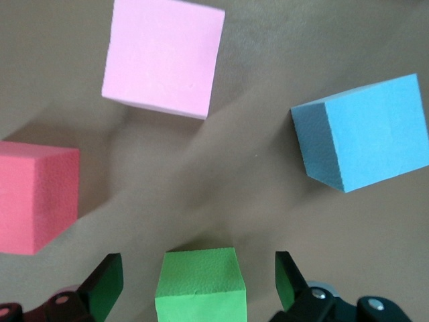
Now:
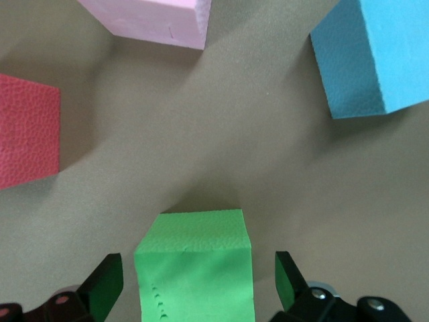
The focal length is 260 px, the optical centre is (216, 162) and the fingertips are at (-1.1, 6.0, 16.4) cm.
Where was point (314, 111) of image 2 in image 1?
[293, 169]
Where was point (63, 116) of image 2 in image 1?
[81, 171]
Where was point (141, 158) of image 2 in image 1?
[150, 207]
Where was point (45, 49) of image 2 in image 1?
[66, 116]
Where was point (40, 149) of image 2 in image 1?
[66, 206]
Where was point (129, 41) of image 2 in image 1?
[141, 110]
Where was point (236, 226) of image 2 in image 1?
[232, 267]
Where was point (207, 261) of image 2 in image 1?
[213, 302]
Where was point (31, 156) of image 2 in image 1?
[60, 213]
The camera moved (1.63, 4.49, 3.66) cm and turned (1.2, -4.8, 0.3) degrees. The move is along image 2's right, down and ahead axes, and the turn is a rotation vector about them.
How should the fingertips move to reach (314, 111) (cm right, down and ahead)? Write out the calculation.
Same point in image 1: (293, 169)
Lens distortion: small
Corrected for the turn = (293, 169) rotated by (-1.2, 4.8, -0.3) degrees = (317, 174)
Disparity in y = 174 - 111 = 63 px
Pixels from centre = 174 - 162 = 12 px
Depth = (focal length × move down - pixels from centre × move ahead) / disparity = (260 × 4.49 - 12 × 3.66) / 63 = (1167.4 - 43.92) / 63 = 1123.48 / 63 = 17.8 cm
Right of the camera = (x - centre x) × depth / focal length = (314 - 216) × 17.8 / 260 = 6.7 cm
Down from the camera = (y - centre y) × depth / focal length = (111 - 162) × 17.8 / 260 = -3.5 cm
From the fingertips = (right, down, depth) - fingertips = (6.7, -3.5, 17.8) - (-1.1, 6.0, 16.4) = (7.8, -9.5, 1.4) cm
Between the fingers? no
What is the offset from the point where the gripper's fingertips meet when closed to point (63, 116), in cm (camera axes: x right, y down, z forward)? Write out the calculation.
Same point in image 1: (81, 171)
Lens distortion: small
Corrected for the turn = (81, 171) rotated by (-1.2, 4.8, -0.3) degrees = (108, 177)
Disparity in y = 177 - 116 = 61 px
Pixels from centre = 177 - 162 = 15 px
Depth = (focal length × move down - pixels from centre × move ahead) / disparity = (260 × 4.49 - 15 × 3.66) / 61 = (1167.4 - 54.9) / 61 = 1112.5 / 61 = 18.2 cm
Right of the camera = (x - centre x) × depth / focal length = (63 - 216) × 18.2 / 260 = -10.7 cm
Down from the camera = (y - centre y) × depth / focal length = (116 - 162) × 18.2 / 260 = -3.2 cm
From the fingertips = (right, down, depth) - fingertips = (-10.7, -3.2, 18.2) - (-1.1, 6.0, 16.4) = (-9.6, -9.2, 1.8) cm
Between the fingers? no
